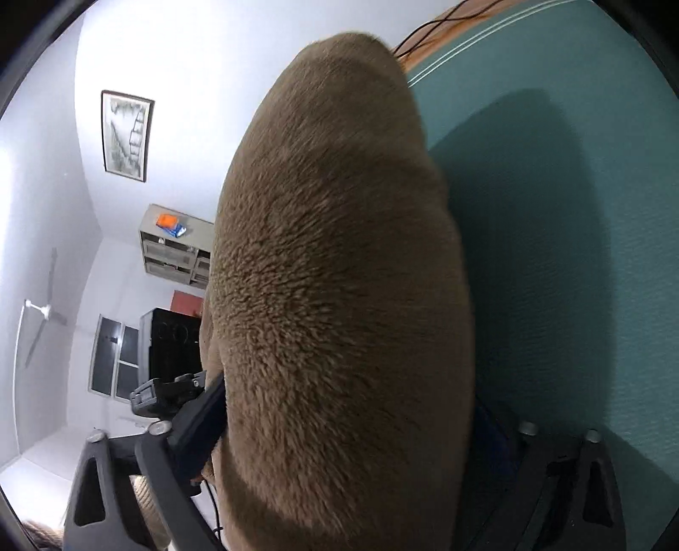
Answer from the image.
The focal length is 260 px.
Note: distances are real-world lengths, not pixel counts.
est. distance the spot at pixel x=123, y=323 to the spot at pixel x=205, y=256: 1.94 m
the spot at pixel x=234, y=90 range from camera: 1.33 m
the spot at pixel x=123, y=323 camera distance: 3.03 m
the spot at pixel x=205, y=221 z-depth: 2.87 m
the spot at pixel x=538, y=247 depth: 0.11 m
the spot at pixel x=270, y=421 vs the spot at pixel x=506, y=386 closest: The spot at pixel x=270, y=421
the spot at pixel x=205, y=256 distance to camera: 3.01 m
